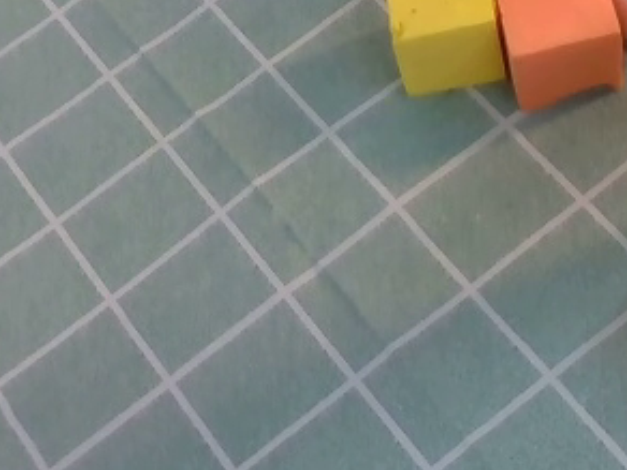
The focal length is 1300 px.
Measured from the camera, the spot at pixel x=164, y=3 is 52.9 cm away.
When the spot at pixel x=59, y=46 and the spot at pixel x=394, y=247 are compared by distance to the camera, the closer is the spot at pixel x=394, y=247.
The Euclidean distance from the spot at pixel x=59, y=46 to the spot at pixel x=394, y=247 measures 17.3 cm.
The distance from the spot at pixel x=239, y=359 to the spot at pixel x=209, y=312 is 2.2 cm.
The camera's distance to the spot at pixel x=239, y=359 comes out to 44.5 cm.
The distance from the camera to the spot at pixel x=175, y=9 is 52.7 cm.
